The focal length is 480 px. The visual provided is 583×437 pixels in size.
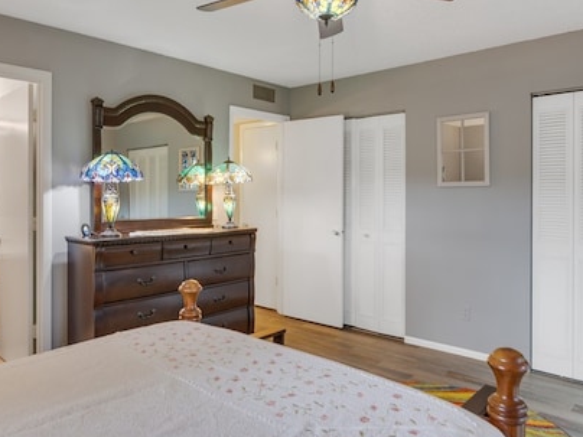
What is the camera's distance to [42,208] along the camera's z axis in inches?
131

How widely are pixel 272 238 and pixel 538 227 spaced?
283cm

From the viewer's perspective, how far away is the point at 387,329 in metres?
4.63

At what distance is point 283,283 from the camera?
5326 mm

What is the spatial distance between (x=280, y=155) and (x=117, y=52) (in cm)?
209

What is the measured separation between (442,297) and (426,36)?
7.13 ft

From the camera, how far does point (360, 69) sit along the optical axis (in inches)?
175

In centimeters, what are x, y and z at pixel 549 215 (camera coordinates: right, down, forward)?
(194, -3, 361)

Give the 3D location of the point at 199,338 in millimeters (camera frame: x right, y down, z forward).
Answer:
(-365, 472, 1945)

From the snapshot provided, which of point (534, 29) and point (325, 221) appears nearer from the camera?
point (534, 29)

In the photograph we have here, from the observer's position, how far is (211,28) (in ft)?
10.8

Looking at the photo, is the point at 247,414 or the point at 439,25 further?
the point at 439,25

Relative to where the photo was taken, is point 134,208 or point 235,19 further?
point 134,208

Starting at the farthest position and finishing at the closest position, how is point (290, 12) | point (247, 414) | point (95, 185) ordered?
point (95, 185)
point (290, 12)
point (247, 414)

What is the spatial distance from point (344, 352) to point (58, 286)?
2305 mm

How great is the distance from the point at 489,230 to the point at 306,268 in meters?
1.92

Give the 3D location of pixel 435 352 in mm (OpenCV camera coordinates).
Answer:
(1220, 1130, 4164)

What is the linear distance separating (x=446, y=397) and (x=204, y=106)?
3.06 m

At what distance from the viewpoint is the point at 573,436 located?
279 cm

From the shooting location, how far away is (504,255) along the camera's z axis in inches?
150

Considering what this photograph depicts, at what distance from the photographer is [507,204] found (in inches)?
149

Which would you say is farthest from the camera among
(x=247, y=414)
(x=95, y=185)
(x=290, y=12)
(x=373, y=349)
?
(x=373, y=349)

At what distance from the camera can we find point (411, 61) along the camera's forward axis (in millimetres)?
4141
